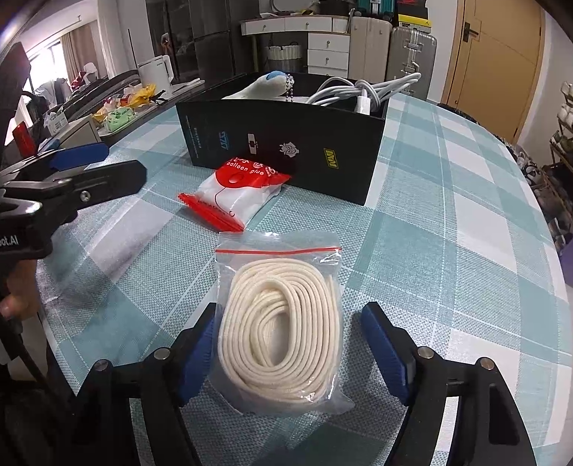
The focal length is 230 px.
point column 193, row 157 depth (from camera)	21 cm.
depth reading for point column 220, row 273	14 cm.
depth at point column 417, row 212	17 cm.
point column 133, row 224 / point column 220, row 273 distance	11 cm.
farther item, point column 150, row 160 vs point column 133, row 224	Point column 150, row 160.
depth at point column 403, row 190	19 cm.
